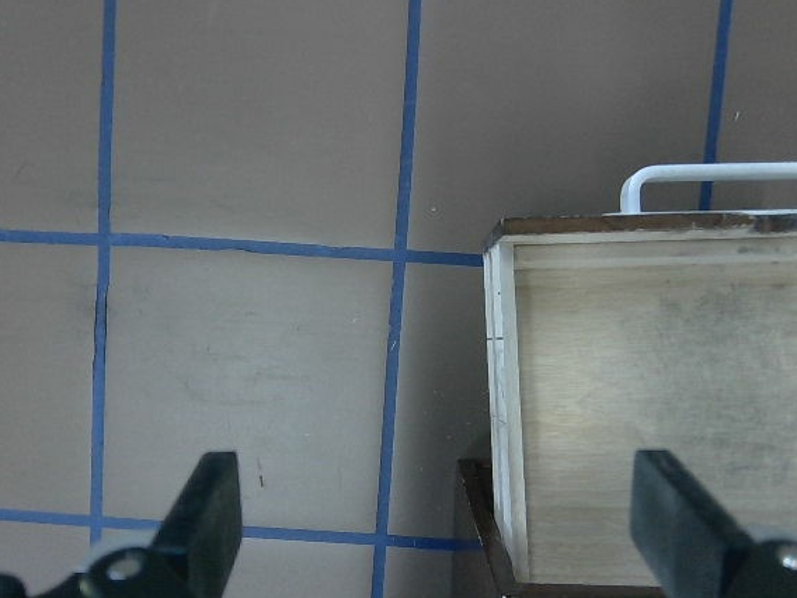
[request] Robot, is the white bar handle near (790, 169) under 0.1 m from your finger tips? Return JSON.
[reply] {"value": false}
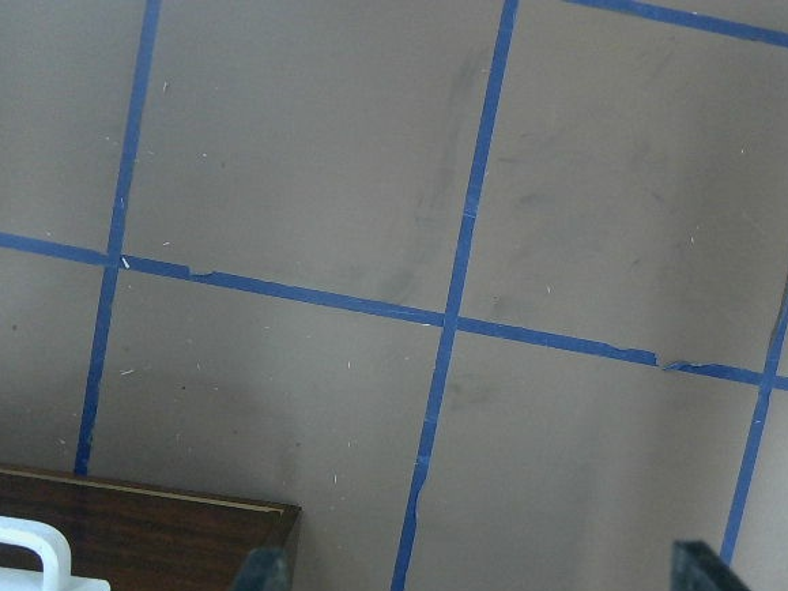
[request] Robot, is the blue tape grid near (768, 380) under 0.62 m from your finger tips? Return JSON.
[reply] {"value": true}
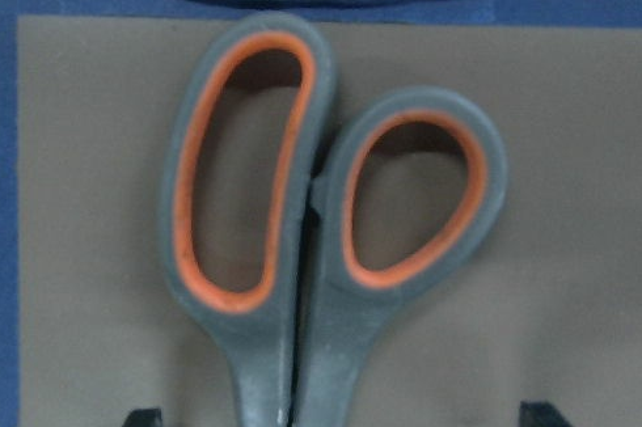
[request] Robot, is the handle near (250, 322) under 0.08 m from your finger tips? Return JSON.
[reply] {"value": true}
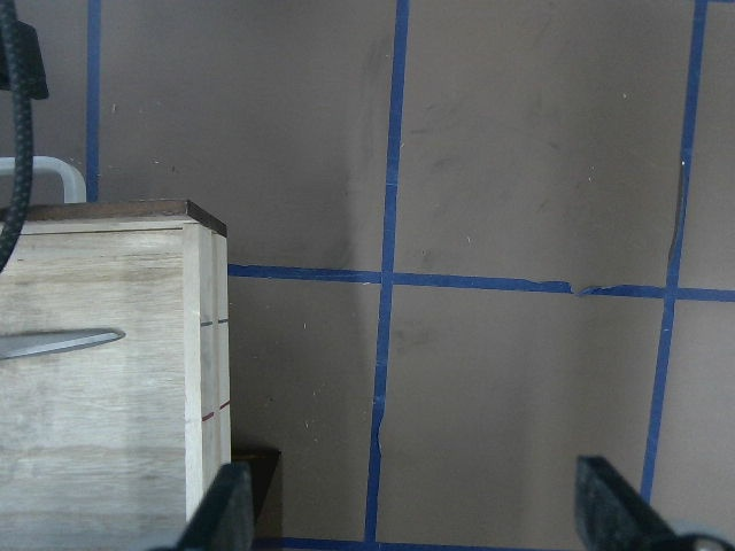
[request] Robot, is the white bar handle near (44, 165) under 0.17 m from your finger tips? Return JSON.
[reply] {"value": false}
